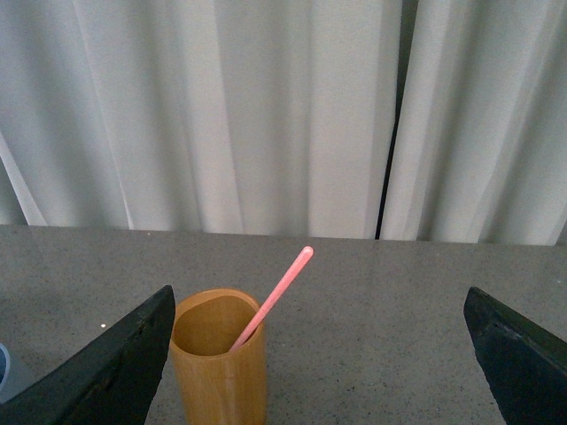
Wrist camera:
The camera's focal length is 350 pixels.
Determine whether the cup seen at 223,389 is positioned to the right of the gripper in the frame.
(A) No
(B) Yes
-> A
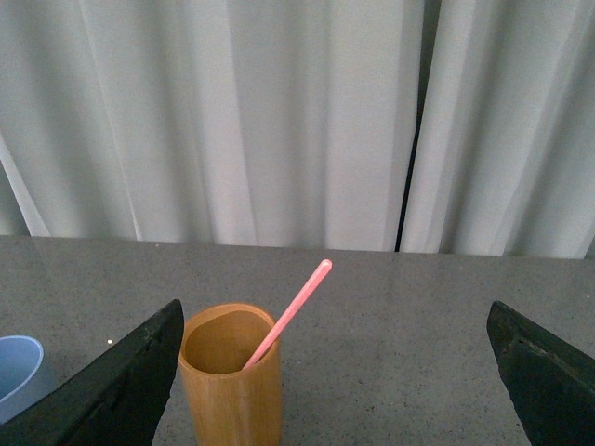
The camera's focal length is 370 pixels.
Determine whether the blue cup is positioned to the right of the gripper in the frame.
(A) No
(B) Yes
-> A
